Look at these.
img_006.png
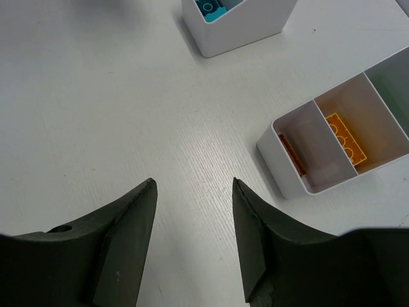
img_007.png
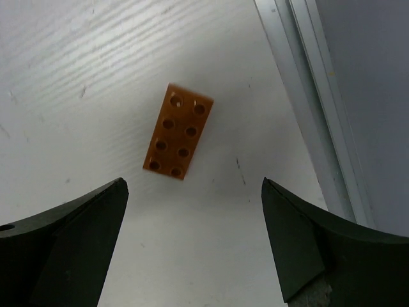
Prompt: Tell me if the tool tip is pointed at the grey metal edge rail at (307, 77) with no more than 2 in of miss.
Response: Nope

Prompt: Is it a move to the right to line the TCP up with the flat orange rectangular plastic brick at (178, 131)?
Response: Nope

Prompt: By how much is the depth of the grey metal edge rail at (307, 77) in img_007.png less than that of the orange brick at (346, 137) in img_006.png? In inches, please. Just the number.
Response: 4.4

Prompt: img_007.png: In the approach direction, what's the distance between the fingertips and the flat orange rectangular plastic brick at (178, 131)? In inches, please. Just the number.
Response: 1.6

